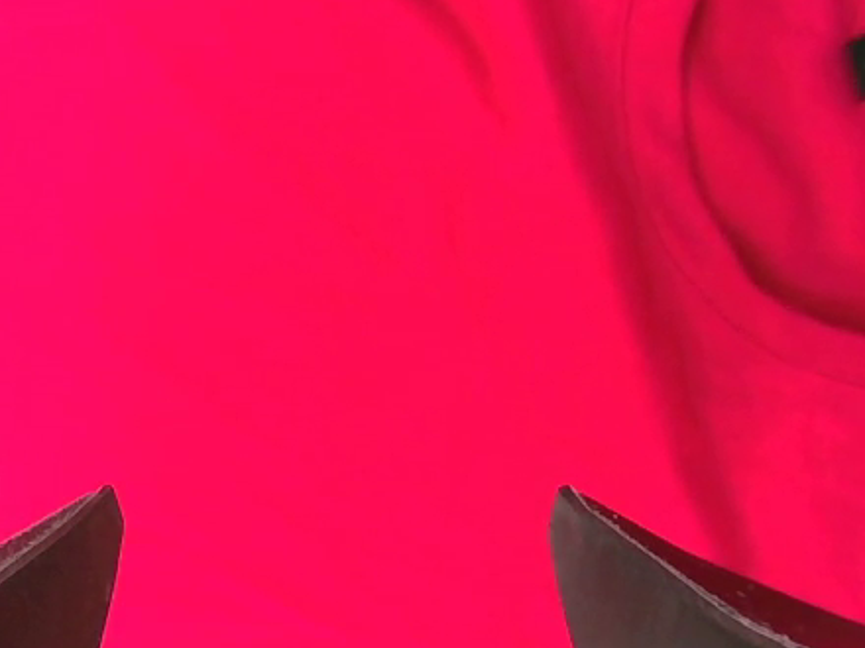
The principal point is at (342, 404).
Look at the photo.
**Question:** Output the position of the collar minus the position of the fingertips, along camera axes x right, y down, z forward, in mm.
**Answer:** (111, -65, 82)

